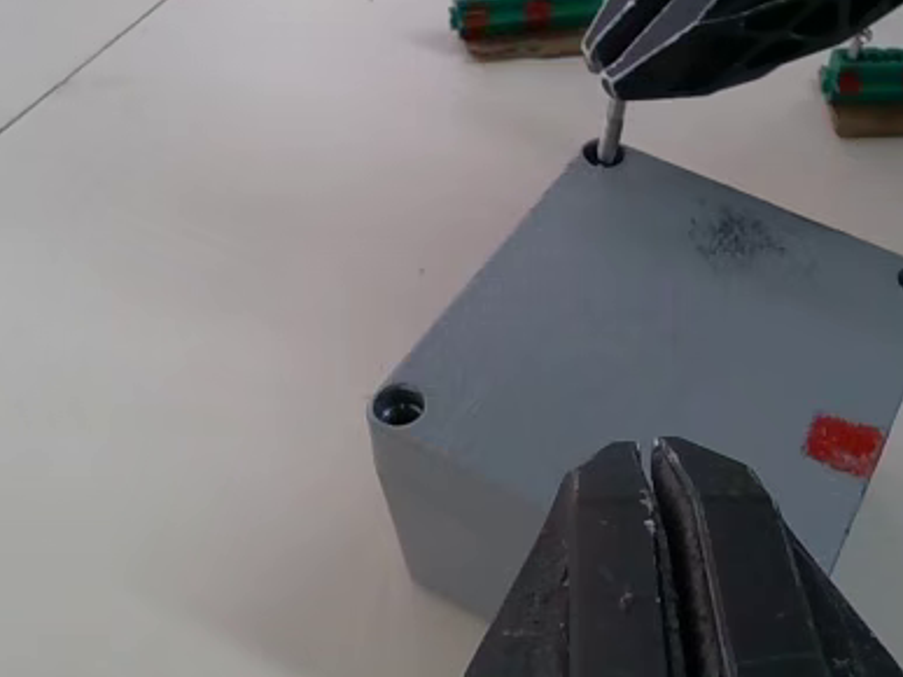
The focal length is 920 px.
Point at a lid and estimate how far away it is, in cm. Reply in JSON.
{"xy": [680, 306], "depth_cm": 15.2}
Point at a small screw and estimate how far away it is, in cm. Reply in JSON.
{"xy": [610, 134], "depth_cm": 16.9}
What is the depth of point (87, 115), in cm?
25.6
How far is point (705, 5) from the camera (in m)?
0.142
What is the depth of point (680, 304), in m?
0.152
